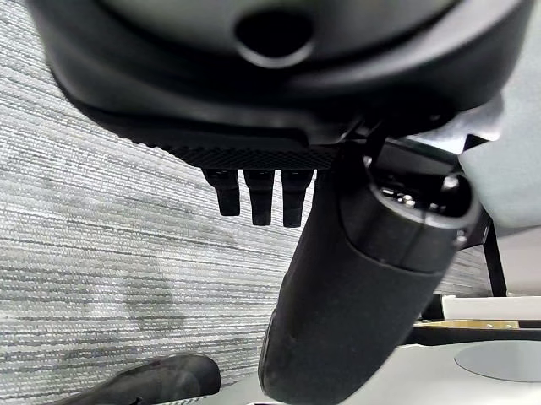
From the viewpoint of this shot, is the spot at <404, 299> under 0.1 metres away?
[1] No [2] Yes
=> 2
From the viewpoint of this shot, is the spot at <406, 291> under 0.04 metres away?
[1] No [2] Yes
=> 1
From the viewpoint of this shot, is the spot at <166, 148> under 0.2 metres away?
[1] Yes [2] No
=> 1
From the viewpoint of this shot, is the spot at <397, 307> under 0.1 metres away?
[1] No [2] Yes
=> 2
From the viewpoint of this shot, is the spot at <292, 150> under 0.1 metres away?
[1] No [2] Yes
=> 2
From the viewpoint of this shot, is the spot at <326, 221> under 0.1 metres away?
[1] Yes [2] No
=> 1
